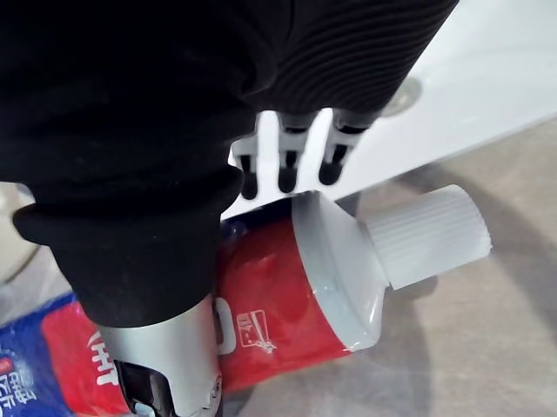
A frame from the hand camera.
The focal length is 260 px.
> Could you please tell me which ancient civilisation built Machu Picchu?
Machu Picchu was built by the Inca civilisation.
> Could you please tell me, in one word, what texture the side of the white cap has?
Ribbed
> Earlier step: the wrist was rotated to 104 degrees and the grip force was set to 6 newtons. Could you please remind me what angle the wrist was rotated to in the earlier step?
The wrist was rotated to 104 degrees.
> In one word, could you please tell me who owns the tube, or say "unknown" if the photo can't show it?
Unknown
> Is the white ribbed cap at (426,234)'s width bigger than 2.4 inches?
no
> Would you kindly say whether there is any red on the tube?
Yes, part of the tube is red.
